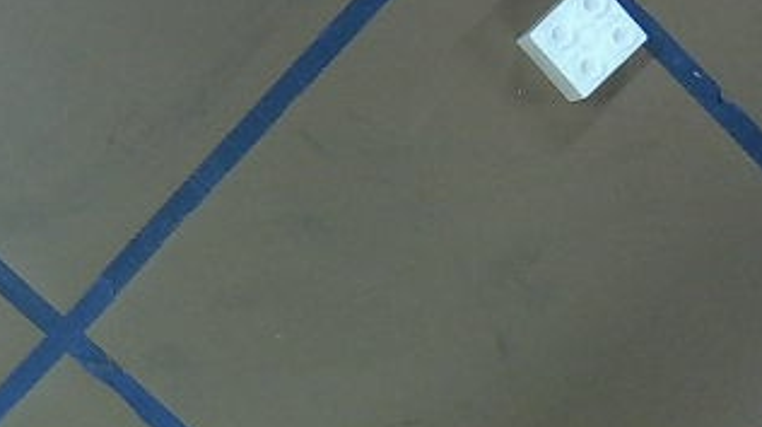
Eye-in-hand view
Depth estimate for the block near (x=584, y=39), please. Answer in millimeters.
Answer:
Roughly 410 millimeters
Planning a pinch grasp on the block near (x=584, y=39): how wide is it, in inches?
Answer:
Roughly 1.4 inches
